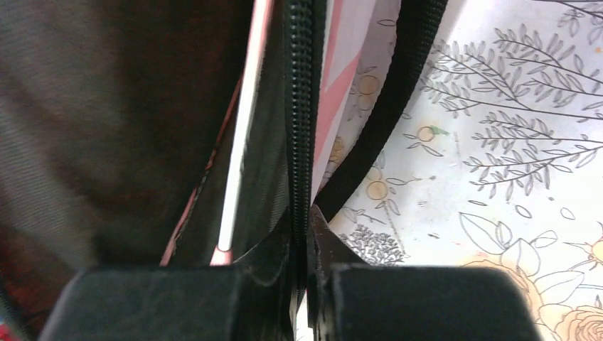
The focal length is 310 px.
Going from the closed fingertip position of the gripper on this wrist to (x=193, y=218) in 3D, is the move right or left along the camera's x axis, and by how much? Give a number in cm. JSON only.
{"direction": "left", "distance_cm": 7.3}

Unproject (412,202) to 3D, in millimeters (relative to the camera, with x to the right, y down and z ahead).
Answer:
(59, 16, 169)

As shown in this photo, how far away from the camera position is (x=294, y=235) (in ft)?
0.340

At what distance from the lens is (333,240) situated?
9.8cm

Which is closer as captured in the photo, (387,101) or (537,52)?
(537,52)

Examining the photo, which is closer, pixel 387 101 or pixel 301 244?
pixel 301 244

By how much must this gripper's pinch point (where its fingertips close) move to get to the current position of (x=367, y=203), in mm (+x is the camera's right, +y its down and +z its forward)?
(38, -1, 35)

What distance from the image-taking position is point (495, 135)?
0.471 feet

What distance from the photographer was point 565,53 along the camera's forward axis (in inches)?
4.97

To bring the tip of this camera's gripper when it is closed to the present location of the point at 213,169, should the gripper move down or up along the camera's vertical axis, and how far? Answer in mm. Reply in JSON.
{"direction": "up", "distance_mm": 21}

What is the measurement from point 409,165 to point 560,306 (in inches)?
3.60

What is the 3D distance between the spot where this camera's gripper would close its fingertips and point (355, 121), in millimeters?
68

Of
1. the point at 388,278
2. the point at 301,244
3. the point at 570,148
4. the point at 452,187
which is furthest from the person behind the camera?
the point at 452,187

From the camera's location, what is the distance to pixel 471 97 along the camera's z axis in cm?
14.8

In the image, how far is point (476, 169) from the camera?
14.9cm

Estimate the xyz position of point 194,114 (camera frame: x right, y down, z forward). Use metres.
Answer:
(-0.061, -0.034, 0.172)

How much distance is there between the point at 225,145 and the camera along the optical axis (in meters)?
0.193

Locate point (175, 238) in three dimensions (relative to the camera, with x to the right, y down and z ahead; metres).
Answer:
(-0.087, 0.043, 0.206)

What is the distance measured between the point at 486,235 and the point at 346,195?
0.251ft

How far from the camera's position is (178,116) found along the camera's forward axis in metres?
0.165

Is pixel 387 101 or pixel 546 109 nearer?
pixel 546 109

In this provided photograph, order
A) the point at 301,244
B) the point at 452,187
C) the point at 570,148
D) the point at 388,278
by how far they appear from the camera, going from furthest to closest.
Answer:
the point at 452,187 → the point at 570,148 → the point at 301,244 → the point at 388,278

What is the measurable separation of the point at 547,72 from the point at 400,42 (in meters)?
0.066

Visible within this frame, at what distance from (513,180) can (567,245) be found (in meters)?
0.034

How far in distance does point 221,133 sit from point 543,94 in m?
0.166

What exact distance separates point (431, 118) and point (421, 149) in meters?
0.017

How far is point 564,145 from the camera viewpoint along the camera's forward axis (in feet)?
0.425
